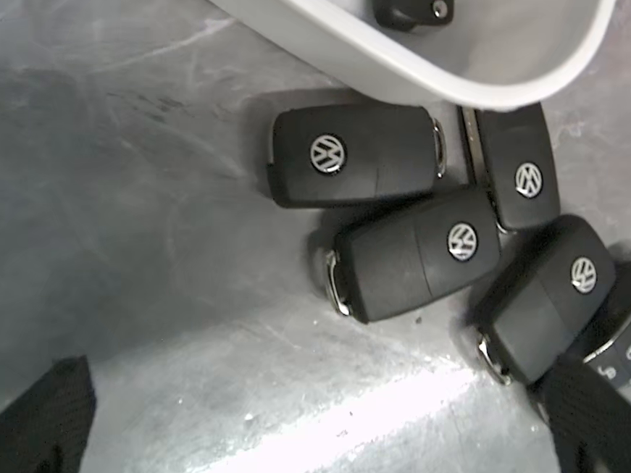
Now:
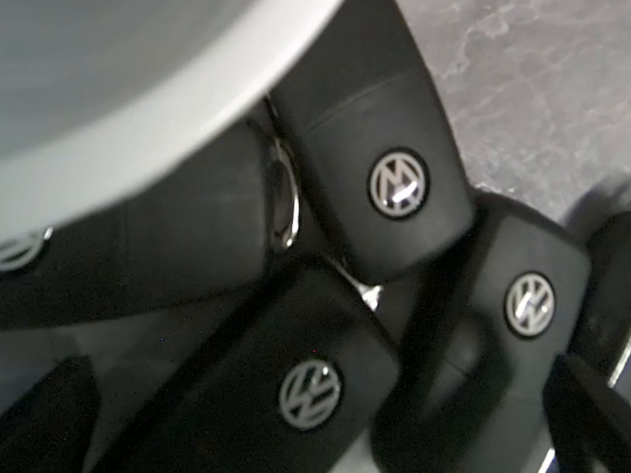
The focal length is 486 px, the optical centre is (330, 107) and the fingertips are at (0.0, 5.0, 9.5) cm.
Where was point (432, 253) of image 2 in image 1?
[536, 227]
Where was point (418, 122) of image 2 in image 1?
[543, 154]
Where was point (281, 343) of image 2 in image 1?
[456, 210]
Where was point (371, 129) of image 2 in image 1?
[522, 148]
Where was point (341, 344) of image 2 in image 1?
[482, 227]
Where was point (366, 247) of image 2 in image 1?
[506, 207]
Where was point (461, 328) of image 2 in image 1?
[543, 269]
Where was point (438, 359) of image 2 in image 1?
[528, 282]
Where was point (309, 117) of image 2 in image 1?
[493, 132]
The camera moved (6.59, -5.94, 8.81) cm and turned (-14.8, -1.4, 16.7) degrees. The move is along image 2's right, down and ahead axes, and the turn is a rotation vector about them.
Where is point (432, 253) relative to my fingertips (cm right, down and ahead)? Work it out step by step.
In image 1: (536, 227)
Lens distortion: small
With the camera's turn undone = (536, 227) rotated by (14.8, 1.4, -16.7) degrees = (555, 36)
Disparity in y = 36 - 253 = -217 px
Pixels from centre = 36 - 107 = -71 px
Depth = (focal length * move down - pixels from centre * move ahead) / disparity = (486 * (-5.94) - (-71) * 8.81) / (-217) = (-2886.84 - (-625.51)) / (-217) = -2261.33 / (-217) = 10.4 cm
Right of the camera ≈ 2.2 cm
Down from the camera ≈ 2.9 cm
Offset = (right, down, depth) - fingertips = (2.2, 2.9, 10.4) - (0.0, 5.0, 9.5) = (2.2, -2.1, 0.9) cm
Would closing now pinch that exact spot? no
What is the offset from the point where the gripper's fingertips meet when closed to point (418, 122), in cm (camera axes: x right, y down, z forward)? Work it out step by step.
In image 1: (543, 154)
Lens distortion: small
With the camera's turn undone = (543, 154) rotated by (14.8, 1.4, -16.7) degrees = (549, -39)
Disparity in y = -39 - 122 = -161 px
Pixels from centre = -39 - 107 = -146 px
Depth = (focal length * move down - pixels from centre * move ahead) / disparity = (486 * (-5.94) - (-146) * 8.81) / (-161) = (-2886.84 - (-1286.26)) / (-161) = -1600.58 / (-161) = 9.9 cm
Right of the camera = (x - centre x) * depth / focal length = (418 - 330) * 9.9 / 486 = 1.8 cm
Down from the camera = (y - centre y) * depth / focal length = (122 - 107) * 9.9 / 486 = 0.3 cm
Offset = (right, down, depth) - fingertips = (1.8, 0.3, 9.9) - (0.0, 5.0, 9.5) = (1.8, -4.7, 0.4) cm
Would closing now pinch that exact spot? no
